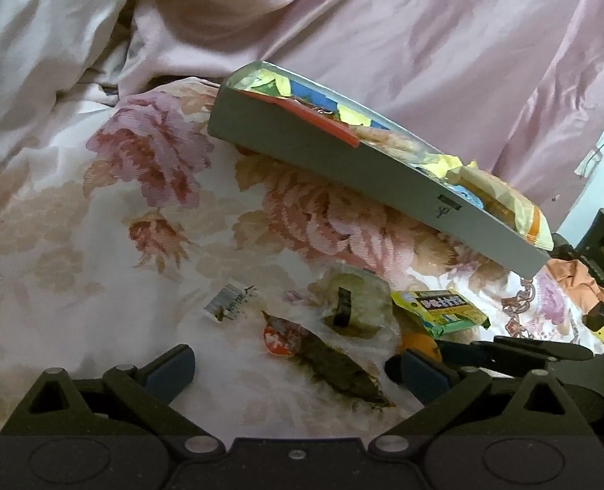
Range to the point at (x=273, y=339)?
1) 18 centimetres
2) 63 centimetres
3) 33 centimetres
1) 18 centimetres
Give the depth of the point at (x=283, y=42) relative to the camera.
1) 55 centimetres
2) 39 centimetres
2) 39 centimetres
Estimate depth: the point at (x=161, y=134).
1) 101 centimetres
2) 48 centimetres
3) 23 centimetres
3) 23 centimetres
